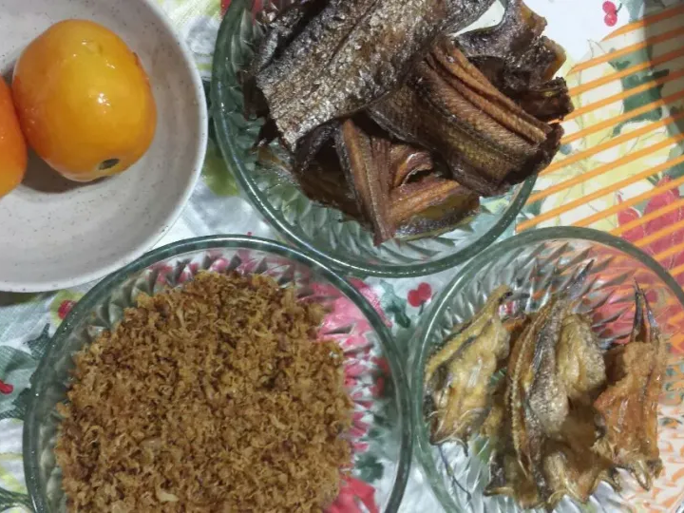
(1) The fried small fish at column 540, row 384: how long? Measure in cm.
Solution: 10.1 cm
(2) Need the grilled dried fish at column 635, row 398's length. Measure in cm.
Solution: 8.4 cm
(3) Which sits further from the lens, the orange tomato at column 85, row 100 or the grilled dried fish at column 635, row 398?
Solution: the grilled dried fish
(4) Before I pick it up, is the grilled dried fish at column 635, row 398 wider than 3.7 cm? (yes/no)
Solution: no
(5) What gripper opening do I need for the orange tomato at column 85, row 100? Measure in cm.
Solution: 5.9 cm
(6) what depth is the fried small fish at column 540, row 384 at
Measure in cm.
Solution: 41.5 cm
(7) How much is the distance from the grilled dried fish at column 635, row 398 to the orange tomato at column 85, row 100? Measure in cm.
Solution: 25.6 cm
